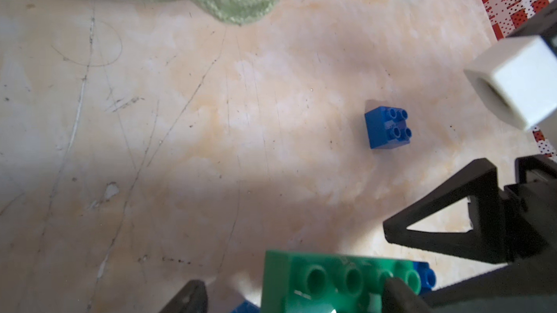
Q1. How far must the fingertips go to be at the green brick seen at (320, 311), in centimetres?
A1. 1.5 cm.

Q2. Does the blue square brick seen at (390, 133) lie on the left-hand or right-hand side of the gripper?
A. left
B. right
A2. B

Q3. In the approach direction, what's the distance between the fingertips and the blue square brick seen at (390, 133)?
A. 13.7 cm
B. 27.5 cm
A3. A

